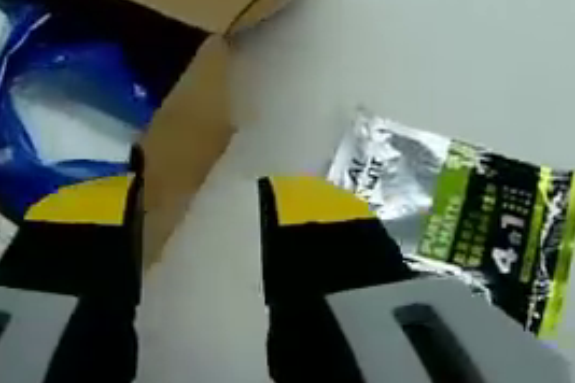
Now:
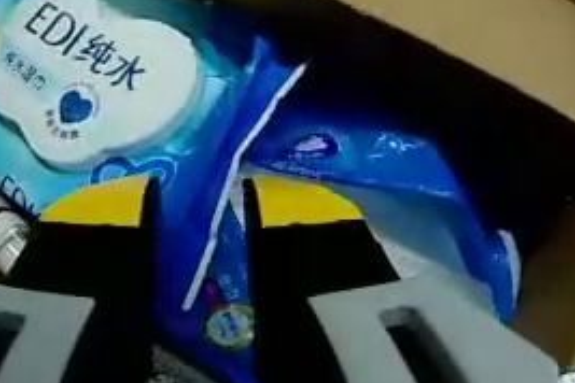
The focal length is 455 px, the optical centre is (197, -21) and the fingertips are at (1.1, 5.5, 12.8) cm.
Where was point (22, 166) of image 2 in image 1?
out of view
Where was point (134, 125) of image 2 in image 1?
out of view
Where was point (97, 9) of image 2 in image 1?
out of view
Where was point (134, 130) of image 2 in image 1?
out of view
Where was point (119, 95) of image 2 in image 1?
out of view
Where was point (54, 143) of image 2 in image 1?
out of view
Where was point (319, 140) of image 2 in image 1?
[62, 56]
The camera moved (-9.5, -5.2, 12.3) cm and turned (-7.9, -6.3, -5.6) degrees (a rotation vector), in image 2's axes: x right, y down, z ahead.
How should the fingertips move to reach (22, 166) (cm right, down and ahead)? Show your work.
In image 1: out of view, so can't triangulate
Depth ≈ 16.1 cm
Right of the camera ≈ -7.0 cm
Down from the camera ≈ 7.5 cm
From the fingertips = (right, down, depth) - fingertips = (-7.0, 7.5, 16.1) - (1.1, 5.5, 12.8) = (-8.1, 2.0, 3.3) cm
If I closed now, would that point be between the fingertips? no
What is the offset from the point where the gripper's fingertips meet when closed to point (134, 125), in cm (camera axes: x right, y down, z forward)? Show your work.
In image 1: out of view, so can't triangulate
Depth ≈ 15.6 cm
Right of the camera ≈ -2.3 cm
Down from the camera ≈ 5.3 cm
From the fingertips = (right, down, depth) - fingertips = (-2.3, 5.3, 15.6) - (1.1, 5.5, 12.8) = (-3.4, -0.2, 2.8) cm
If I closed now, would that point be between the fingertips? no
